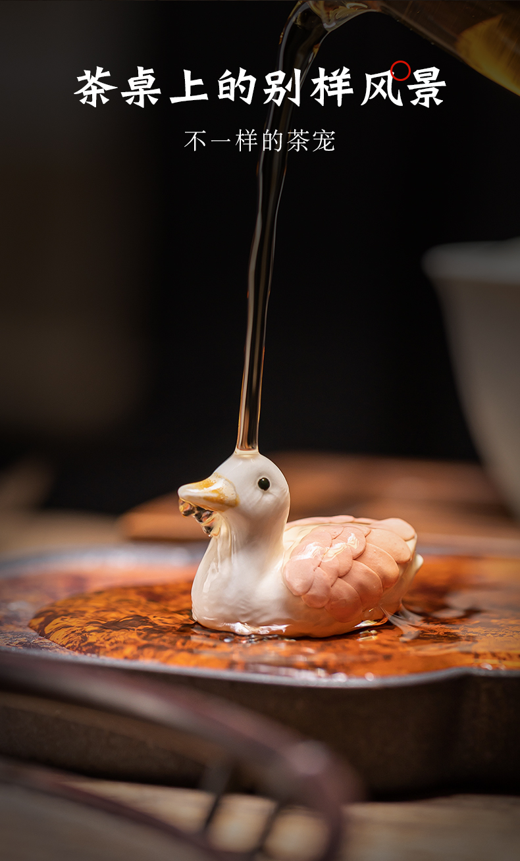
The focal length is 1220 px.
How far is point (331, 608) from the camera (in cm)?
27.1
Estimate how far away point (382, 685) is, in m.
0.246
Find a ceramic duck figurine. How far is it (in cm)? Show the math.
Pixel: (290, 559)
Endpoints: (182, 511), (402, 595)
Size in the image = sqrt((402 - 182)^2 + (595 - 511)^2) = 235 px
Actual size ≈ 5.4 cm
Depth = focal length * actual size / size in the image = 1220 * 5.4 / 235 = 28.0 cm
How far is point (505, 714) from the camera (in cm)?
25.4
